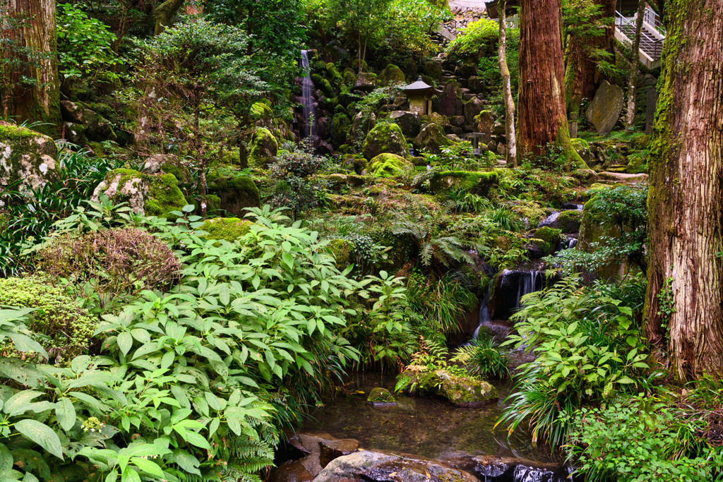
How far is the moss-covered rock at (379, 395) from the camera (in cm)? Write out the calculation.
Opposite edges: (366, 402), (395, 401)
Physical size ~ 35.4 cm
Size in pixels = sqrt((395 - 366)**2 + (402 - 401)**2) = 29 px
Focal length ~ 430 px
Distance = focal length * physical size / size in pixels = 430 * 35.4 / 29 = 524.9 cm
